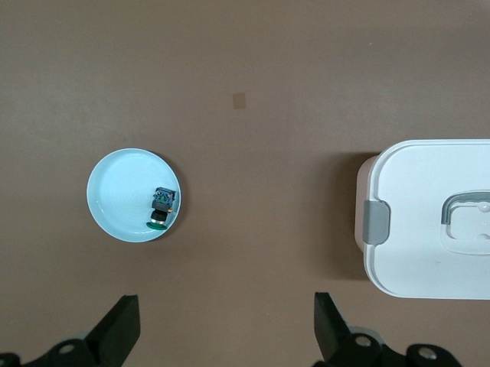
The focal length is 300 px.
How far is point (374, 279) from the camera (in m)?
0.443
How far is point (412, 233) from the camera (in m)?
0.428
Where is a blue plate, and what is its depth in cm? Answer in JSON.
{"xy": [125, 179], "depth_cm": 58.5}
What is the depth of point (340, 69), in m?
0.550
